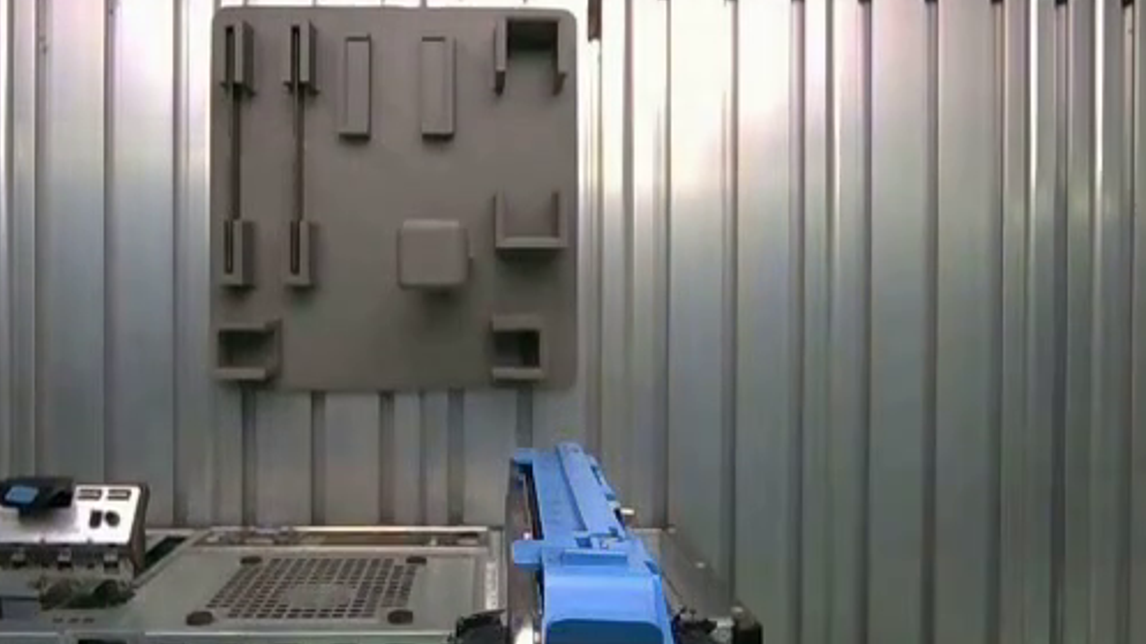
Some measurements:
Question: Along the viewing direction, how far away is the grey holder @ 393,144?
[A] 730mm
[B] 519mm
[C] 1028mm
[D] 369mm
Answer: B

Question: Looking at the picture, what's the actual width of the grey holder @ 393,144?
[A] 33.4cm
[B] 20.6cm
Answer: B

